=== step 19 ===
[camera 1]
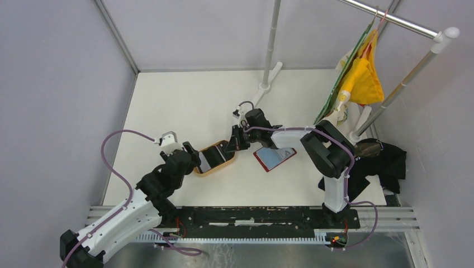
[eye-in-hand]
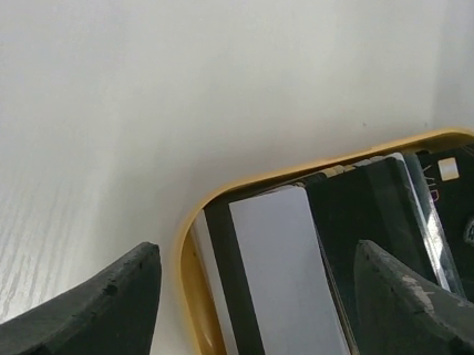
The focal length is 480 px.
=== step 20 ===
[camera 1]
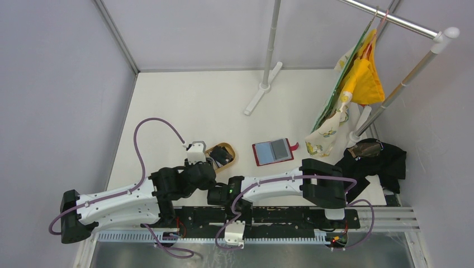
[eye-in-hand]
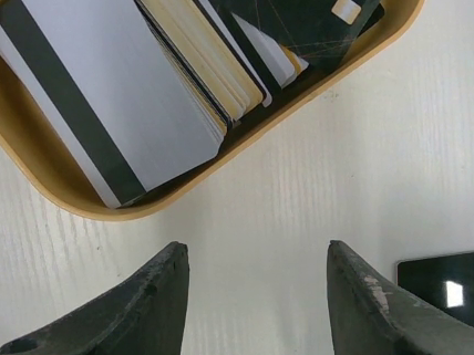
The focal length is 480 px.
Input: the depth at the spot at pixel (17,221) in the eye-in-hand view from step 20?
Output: about 8.7 in
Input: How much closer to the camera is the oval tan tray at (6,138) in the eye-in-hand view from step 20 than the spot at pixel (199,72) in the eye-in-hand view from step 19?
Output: 3.1 in
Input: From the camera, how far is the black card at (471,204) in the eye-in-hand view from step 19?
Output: about 9.5 in
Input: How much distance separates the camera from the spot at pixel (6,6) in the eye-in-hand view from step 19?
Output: about 9.4 in
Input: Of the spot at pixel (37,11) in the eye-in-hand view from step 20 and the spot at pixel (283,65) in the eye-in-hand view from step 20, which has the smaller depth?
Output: the spot at pixel (37,11) in the eye-in-hand view from step 20
